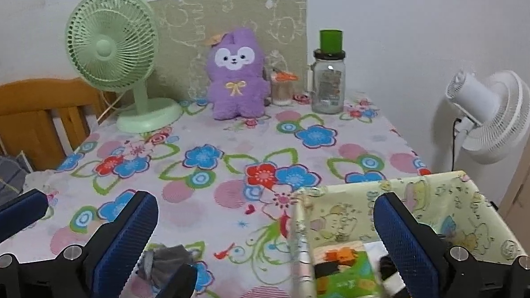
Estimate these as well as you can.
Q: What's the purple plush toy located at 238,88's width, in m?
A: 0.13 metres
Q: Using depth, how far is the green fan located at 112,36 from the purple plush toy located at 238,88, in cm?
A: 29 centimetres
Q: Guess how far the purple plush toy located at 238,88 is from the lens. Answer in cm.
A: 60 centimetres
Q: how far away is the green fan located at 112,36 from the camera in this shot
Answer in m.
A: 0.45 metres
